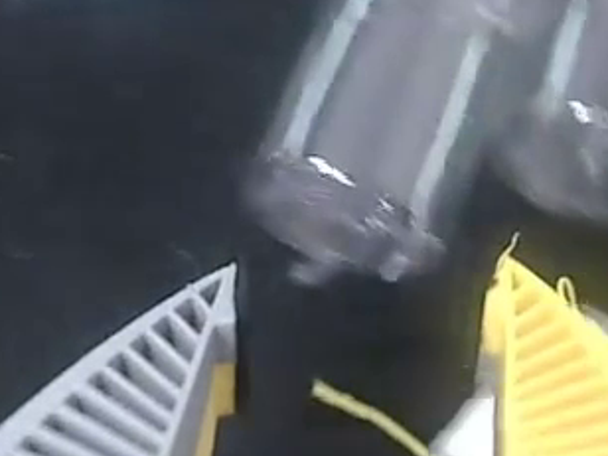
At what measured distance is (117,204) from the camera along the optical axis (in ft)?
0.65

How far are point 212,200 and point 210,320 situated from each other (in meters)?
0.08

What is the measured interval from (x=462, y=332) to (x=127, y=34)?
0.10 m

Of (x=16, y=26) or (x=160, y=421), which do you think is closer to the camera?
(x=160, y=421)

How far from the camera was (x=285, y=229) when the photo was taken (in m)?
0.20

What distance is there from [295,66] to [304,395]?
78 mm

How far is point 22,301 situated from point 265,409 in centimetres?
5.5

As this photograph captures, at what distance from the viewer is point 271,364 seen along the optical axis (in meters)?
0.19

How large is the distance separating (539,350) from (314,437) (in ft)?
0.25

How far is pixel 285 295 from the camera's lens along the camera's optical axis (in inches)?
7.56

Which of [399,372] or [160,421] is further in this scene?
[399,372]

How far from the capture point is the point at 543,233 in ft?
0.66

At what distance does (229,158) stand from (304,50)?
34mm

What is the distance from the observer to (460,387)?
0.610ft

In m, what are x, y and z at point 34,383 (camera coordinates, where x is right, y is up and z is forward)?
(-0.053, -0.031, 0.184)

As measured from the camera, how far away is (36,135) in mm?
205

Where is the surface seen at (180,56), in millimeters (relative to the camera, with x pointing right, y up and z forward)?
(-29, 41, 213)

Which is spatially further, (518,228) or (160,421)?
(518,228)

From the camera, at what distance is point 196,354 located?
11.3 centimetres

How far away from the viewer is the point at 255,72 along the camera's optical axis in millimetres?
213

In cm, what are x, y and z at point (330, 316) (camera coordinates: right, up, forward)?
(0.6, -1.9, 19.1)
